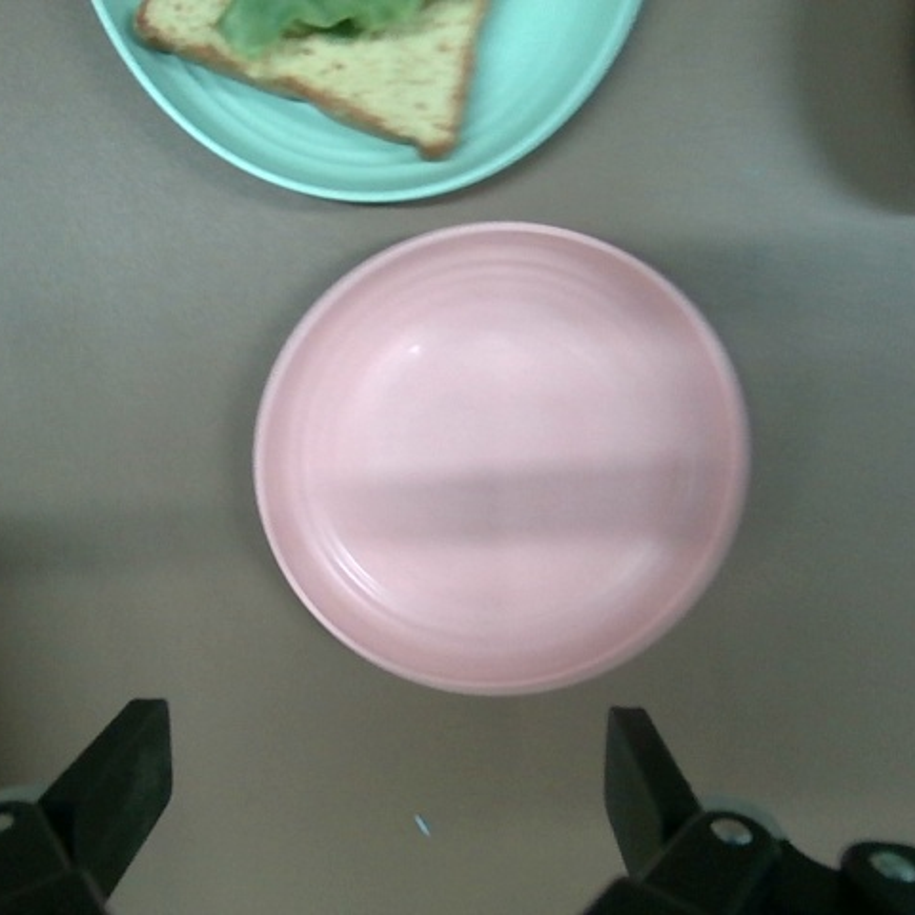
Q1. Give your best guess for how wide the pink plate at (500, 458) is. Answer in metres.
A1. 0.205

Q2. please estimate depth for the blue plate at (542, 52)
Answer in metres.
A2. 0.273

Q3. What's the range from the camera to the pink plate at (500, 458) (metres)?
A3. 0.323

